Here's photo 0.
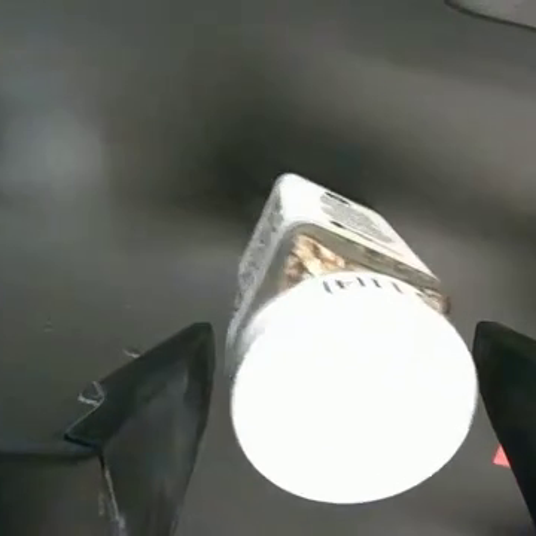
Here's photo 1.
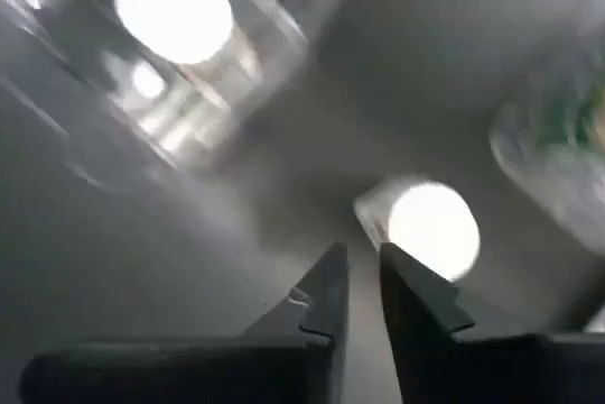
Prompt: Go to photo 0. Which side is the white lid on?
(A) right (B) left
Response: (A) right

